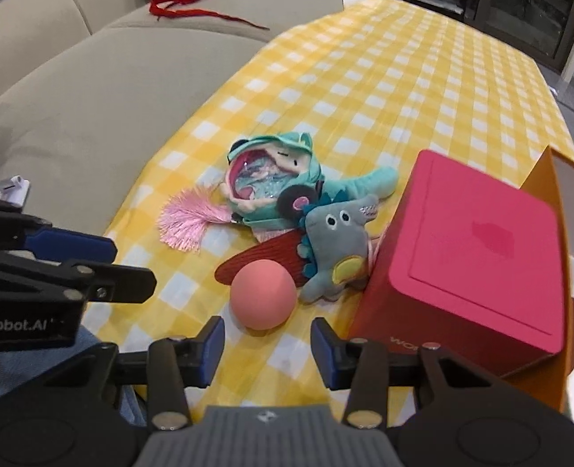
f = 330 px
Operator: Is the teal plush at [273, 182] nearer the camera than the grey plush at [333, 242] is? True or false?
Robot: false
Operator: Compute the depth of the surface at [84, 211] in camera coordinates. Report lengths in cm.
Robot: 33.5 cm
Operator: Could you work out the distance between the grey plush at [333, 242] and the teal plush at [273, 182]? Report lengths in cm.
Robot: 8.4 cm
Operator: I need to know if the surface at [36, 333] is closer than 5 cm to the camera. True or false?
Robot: false
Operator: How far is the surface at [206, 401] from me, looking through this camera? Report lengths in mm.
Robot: 220 mm
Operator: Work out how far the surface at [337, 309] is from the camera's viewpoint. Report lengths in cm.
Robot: 26.8 cm
